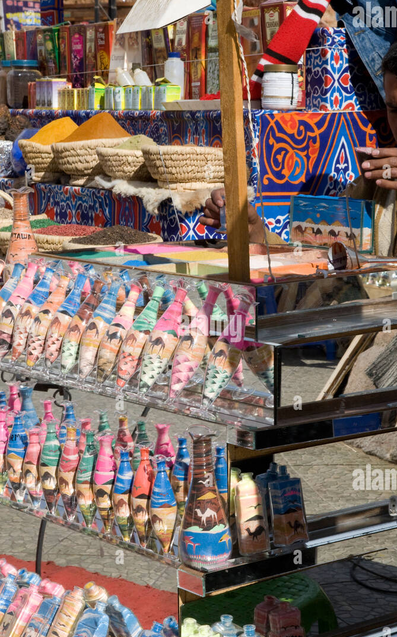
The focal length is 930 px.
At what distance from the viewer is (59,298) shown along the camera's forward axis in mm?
2115

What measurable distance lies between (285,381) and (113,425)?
173cm

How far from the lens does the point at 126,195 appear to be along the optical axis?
199 inches

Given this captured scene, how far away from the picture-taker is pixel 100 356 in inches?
74.9

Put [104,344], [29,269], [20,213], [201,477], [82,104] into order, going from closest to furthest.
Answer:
1. [201,477]
2. [104,344]
3. [29,269]
4. [20,213]
5. [82,104]

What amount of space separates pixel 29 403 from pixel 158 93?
3.70 metres

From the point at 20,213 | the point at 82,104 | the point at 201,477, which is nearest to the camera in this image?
the point at 201,477

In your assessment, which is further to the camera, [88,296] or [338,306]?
[88,296]

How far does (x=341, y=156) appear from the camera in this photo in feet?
14.6

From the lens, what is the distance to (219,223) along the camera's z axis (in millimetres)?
2307

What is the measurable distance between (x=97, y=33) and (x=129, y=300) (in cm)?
575

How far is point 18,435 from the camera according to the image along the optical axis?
7.05 ft

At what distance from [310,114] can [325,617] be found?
2992mm

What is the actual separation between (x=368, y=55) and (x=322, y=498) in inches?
121

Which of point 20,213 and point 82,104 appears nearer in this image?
point 20,213

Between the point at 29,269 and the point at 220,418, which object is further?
the point at 29,269

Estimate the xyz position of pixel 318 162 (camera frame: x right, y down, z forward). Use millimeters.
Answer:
(570, -739, 4427)

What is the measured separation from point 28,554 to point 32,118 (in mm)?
5100

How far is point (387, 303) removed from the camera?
1.80 m

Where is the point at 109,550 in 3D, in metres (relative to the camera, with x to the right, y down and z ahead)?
(-0.28, 0.73, 2.92)

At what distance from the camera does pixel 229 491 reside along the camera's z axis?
1.63m

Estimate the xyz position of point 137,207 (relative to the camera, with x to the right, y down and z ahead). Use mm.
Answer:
(-330, -602, 5105)

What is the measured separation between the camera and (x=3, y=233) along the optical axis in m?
5.25
